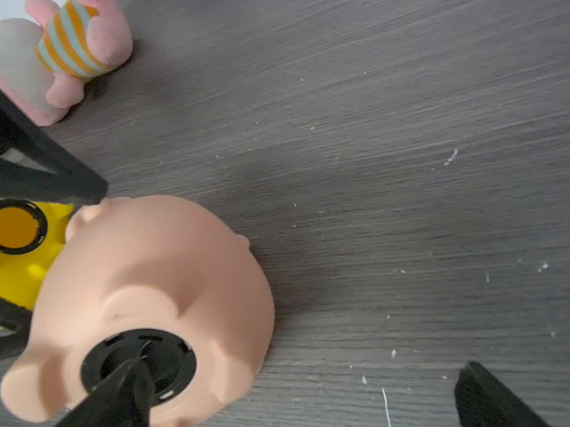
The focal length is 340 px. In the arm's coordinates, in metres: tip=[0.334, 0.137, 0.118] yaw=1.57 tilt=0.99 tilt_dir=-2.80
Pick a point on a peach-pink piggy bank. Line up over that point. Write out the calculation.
Peach-pink piggy bank: at (155, 285)
Where the gripper would land: (405, 368)
Error right in the picture ≈ -0.074 m
Error up in the picture ≈ 0.028 m
Picture right, in the arm's axes = (cos(yaw), sin(yaw)) = (cos(1.57), sin(1.57)) = (0.001, 1.000)
Picture up, in the arm's axes = (-sin(yaw), cos(yaw)) = (-1.000, 0.001)
Move = error right · picture right + error up · picture up = -0.074 · (0.001, 1.000) + 0.028 · (-1.000, 0.001) = (-0.028, -0.074) m
New position = tip + move = (0.334, 0.137) + (-0.028, -0.074) = (0.306, 0.063) m
Length of the move = √((-0.028)² + (-0.074)²) = 0.079 m
Lined up to begin with (within 0.02 m)? 0.079 ≥ 0.02, so no
